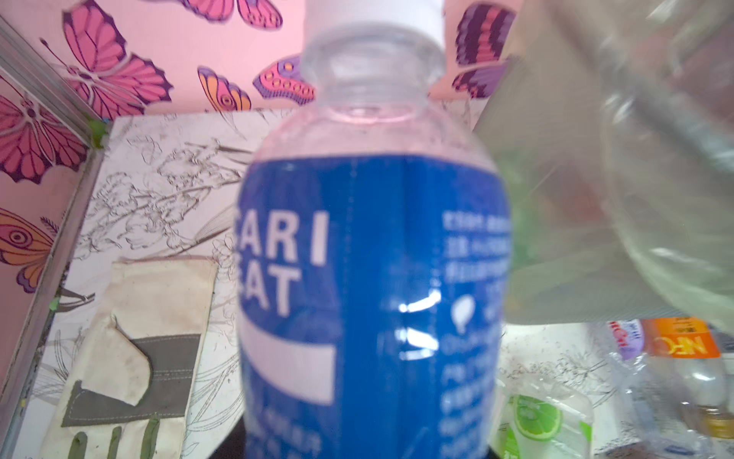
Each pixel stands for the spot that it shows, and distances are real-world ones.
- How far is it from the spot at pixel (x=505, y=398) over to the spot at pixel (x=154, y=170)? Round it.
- 57 centimetres or so.
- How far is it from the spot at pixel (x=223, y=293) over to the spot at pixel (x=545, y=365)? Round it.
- 42 centimetres or so.
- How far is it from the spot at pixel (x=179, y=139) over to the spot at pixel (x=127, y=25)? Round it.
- 14 centimetres or so.
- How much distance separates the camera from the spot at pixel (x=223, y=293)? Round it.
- The camera is 33 centimetres from the spot at pixel (x=223, y=293).
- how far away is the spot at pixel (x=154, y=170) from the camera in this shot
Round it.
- Close to 40 centimetres.
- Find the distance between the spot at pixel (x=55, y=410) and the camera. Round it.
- 27 centimetres from the camera.
